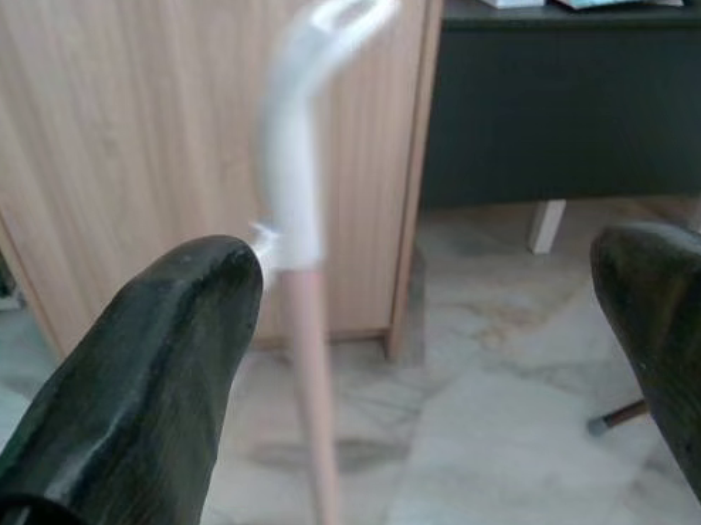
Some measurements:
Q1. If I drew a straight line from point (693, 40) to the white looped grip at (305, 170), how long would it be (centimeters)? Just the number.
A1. 94.5

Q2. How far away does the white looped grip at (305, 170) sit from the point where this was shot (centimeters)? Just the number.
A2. 21.6

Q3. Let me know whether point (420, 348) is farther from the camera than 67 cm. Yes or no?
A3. yes

